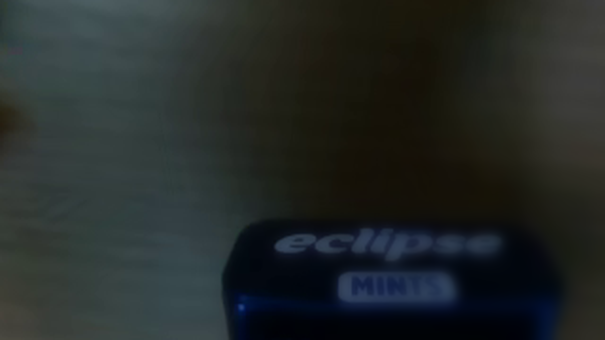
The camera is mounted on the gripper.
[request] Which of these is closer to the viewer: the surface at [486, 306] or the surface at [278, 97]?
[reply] The nearer one is the surface at [486, 306].
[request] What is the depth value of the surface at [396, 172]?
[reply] Its depth is about 9.9 centimeters.
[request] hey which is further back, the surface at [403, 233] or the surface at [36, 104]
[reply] The surface at [36, 104] is further.
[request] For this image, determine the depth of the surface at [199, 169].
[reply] Depth: 10.2 centimeters.
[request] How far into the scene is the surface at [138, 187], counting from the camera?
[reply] The surface at [138, 187] sits about 10.4 centimeters away.
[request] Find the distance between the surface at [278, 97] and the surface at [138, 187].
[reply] Best guess: 2.7 centimeters.
